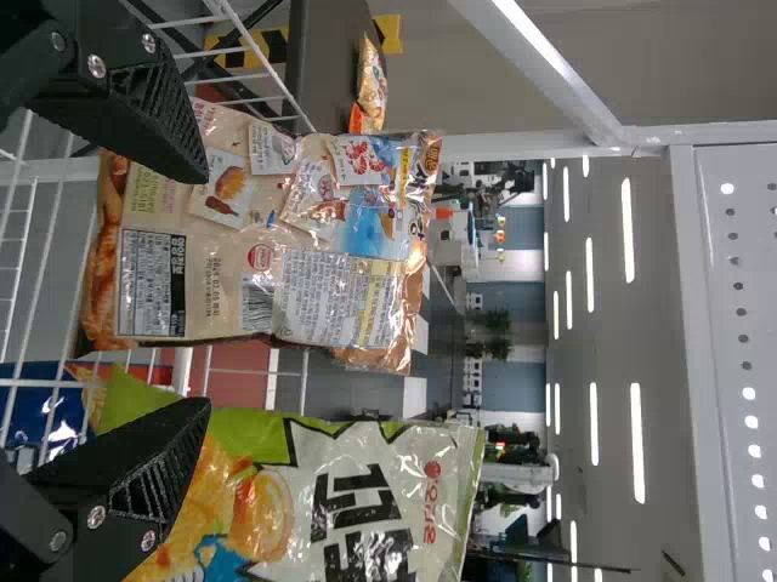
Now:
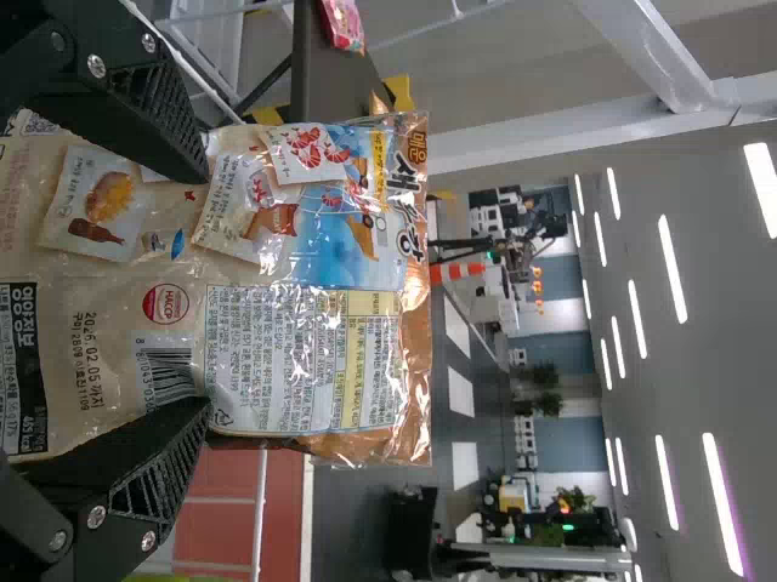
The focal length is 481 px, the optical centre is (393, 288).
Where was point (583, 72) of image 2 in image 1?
[568, 33]
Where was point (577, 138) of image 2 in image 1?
[532, 152]
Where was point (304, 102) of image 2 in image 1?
[299, 42]
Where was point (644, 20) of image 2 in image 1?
[575, 97]
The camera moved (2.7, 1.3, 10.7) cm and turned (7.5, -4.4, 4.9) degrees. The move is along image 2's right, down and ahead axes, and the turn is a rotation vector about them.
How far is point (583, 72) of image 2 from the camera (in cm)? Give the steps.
Match in image 1: (568, 33)
Lens distortion: small
Corrected for the turn = (568, 33) rotated by (-7.5, 4.4, -4.9) degrees = (580, 88)
Parallax in y = 88 - 72 = 16 px
Pixels from centre = 88 - 288 = -200 px
Depth = (focal length × move down - pixels from centre × move ahead) / parallax = (481 × 1.3 - (-200) × 10.7) / 16 = (625.3 - (-2140)) / 16 = 2765.3 / 16 = 172.8 cm
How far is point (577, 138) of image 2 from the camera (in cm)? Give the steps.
Match in image 1: (532, 152)
Lens distortion: small
Corrected for the turn = (532, 152) rotated by (-7.5, 4.4, -4.9) degrees = (559, 203)
Parallax in y = 203 - 138 = 65 px
Pixels from centre = 203 - 288 = -85 px
Depth = (focal length × move down - pixels from centre × move ahead) / parallax = (481 × 1.3 - (-85) × 10.7) / 65 = (625.3 - (-909.5)) / 65 = 1534.8 / 65 = 23.6 cm
